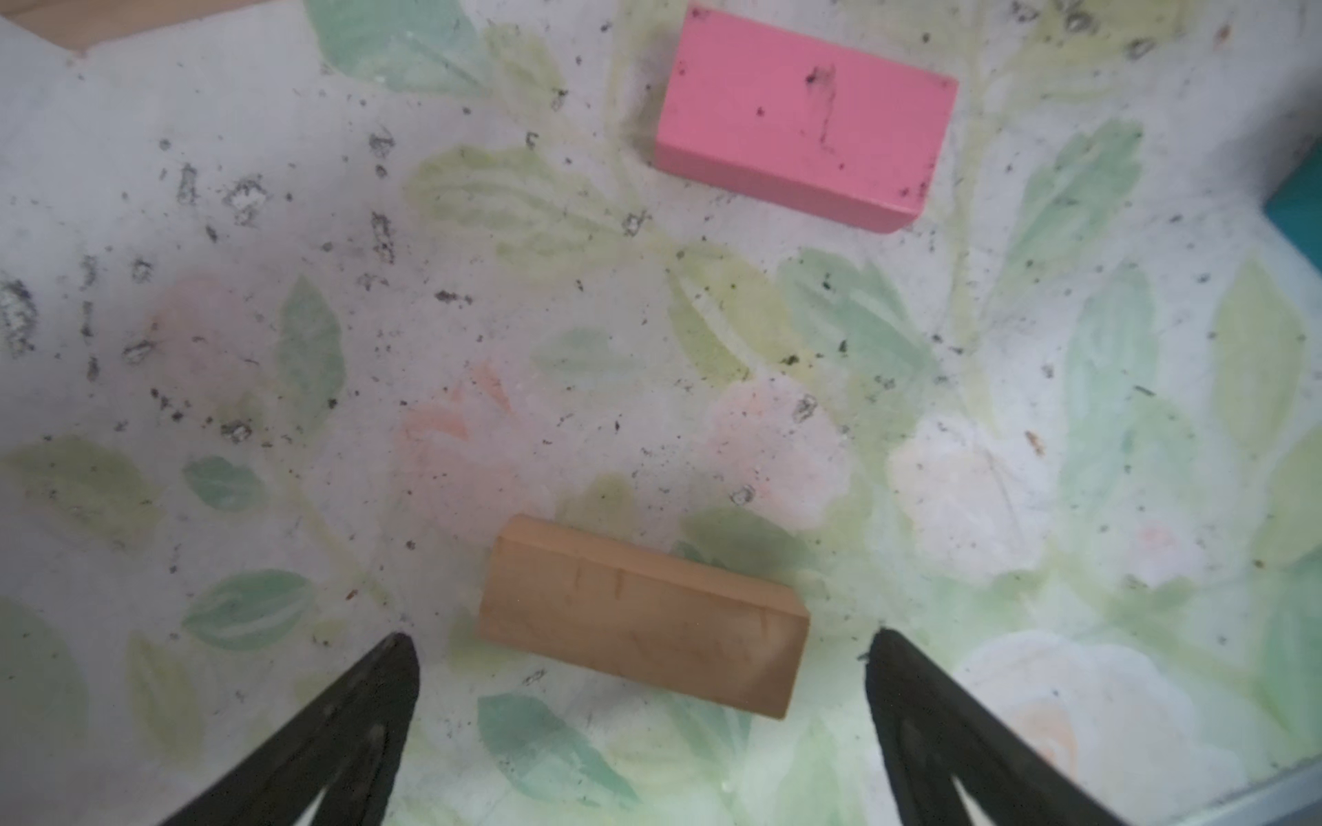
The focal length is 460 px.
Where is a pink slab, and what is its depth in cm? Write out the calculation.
Pixel: (796, 122)
Endpoints: (669, 85), (936, 161)
Size in the image = sqrt((936 - 669)**2 + (161 - 85)**2) = 278 px
Real size ~ 5.9 cm
Depth = focal length * real size / size in the image = 460 * 5.9 / 278 = 9.8 cm
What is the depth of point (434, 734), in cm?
12.6
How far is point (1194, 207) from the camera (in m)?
0.112
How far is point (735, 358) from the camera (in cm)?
11.8
